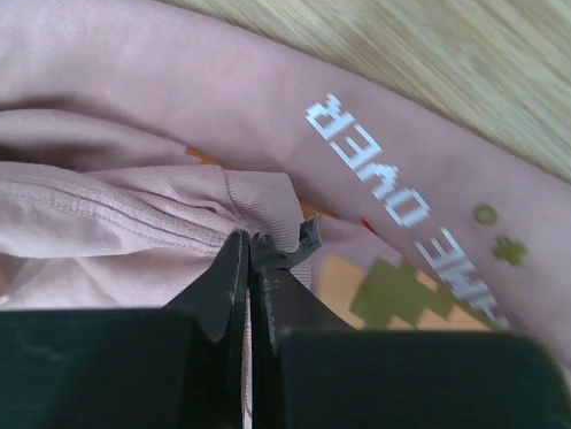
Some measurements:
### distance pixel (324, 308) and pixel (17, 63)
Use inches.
The distance is about 5.5 in.

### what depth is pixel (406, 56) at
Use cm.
I'd estimate 14.4 cm.

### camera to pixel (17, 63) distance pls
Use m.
0.152 m.

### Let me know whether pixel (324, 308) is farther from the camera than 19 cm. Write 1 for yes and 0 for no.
0

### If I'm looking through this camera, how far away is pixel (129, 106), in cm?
Roughly 16.3 cm from the viewpoint.

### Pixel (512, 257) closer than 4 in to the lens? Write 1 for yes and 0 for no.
0

